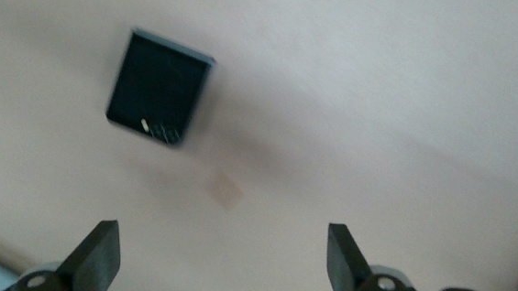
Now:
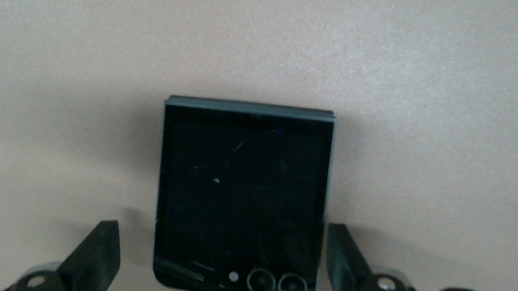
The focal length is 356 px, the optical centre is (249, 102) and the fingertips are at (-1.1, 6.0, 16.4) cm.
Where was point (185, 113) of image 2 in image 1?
[142, 40]
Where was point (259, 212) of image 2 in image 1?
[164, 95]
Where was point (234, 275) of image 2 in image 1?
[144, 122]
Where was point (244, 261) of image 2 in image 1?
[151, 116]
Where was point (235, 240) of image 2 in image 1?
[149, 106]
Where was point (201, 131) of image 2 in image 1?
[147, 49]
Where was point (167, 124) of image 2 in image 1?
[131, 43]
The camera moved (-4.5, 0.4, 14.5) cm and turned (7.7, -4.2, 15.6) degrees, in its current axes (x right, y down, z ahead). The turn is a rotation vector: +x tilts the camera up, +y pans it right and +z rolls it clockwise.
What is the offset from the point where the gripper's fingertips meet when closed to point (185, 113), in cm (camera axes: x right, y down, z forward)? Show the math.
Same point in image 1: (142, 40)
Lens distortion: small, but the parallax is too slight for a reliable depth
Depth by eye ≈ 14.6 cm
Right of the camera = (x - centre x) × depth / focal length = (185 - 249) × 14.6 / 356 = -2.6 cm
Down from the camera = (y - centre y) × depth / focal length = (113 - 102) × 14.6 / 356 = 0.5 cm
Offset = (right, down, depth) - fingertips = (-2.6, 0.5, 14.6) - (-1.1, 6.0, 16.4) = (-1.5, -5.5, -1.8) cm
Between the fingers? no
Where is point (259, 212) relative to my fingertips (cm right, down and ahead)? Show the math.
Same point in image 1: (164, 95)
Lens distortion: small
Without the rotation = (164, 95) rotated by (-7.7, 4.2, -15.6) degrees = (198, 162)
Disparity in x = 198 - 259 = -61 px
Pixels from centre = 198 - 249 = -51 px
Depth = (focal length × move right - pixels from centre × move ahead) / disparity = (356 × (-4.5) - (-51) × 14.5) / (-61) = (-1602 - (-739.5)) / (-61) = -862.5 / (-61) = 14.1 cm
Right of the camera = (x - centre x) × depth / focal length = (259 - 249) × 14.1 / 356 = 0.4 cm
Down from the camera = (y - centre y) × depth / focal length = (212 - 102) × 14.1 / 356 = 4.4 cm
Offset = (right, down, depth) - fingertips = (0.4, 4.4, 14.1) - (-1.1, 6.0, 16.4) = (1.5, -1.6, -2.3) cm
Between the fingers? no
